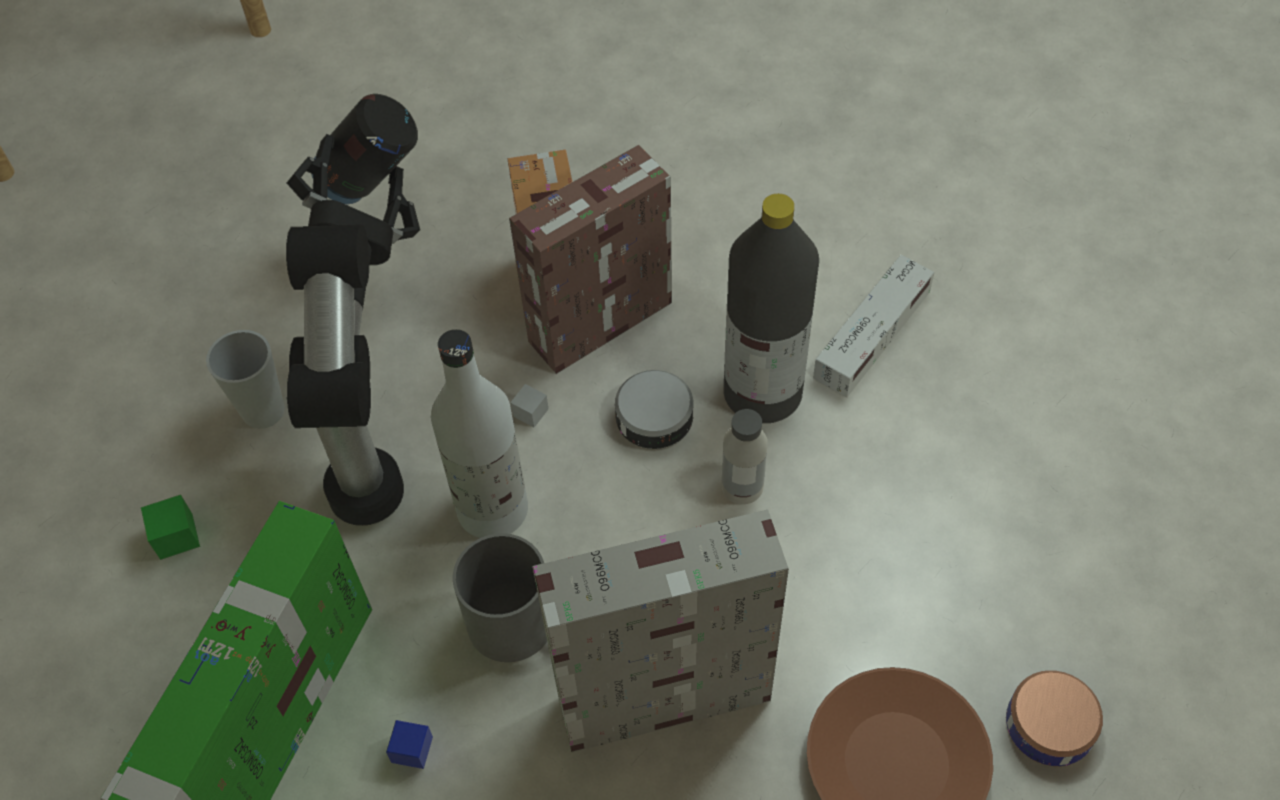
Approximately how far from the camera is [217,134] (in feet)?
6.007

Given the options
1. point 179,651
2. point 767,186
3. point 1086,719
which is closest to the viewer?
point 1086,719

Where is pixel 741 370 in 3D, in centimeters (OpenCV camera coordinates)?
(10.6, -3.1, 150.7)

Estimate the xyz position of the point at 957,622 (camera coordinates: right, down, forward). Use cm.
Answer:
(31.7, 22.2, 144.3)

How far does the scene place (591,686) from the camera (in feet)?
4.125

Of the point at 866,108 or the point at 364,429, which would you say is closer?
the point at 364,429

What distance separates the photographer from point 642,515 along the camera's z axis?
4.979 ft

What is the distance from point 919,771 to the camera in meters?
1.357

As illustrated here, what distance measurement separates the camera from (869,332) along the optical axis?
1.590 m

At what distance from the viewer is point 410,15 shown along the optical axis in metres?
1.941

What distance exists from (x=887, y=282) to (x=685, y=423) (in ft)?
0.956

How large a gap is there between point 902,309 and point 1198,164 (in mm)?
459

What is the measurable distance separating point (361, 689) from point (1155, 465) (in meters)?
0.857

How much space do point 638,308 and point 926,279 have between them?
326mm

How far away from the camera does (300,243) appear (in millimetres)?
1361

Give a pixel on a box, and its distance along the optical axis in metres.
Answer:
[595,257], 1.503 metres

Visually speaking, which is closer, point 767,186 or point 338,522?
point 338,522

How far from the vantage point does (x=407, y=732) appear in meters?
1.361
